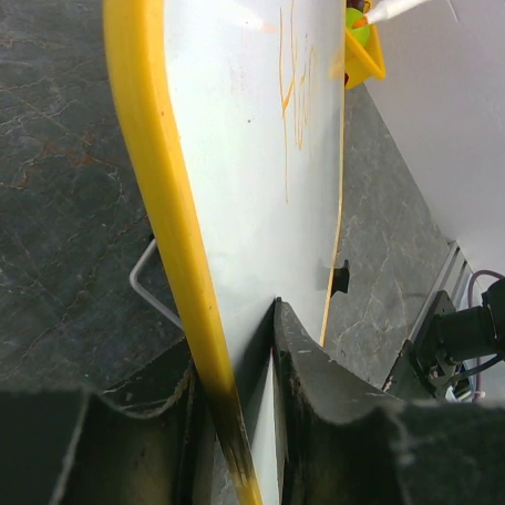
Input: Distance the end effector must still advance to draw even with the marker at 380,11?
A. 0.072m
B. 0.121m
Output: B
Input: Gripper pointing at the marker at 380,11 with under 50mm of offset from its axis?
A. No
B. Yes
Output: A
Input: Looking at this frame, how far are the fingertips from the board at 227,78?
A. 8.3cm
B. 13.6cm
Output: A
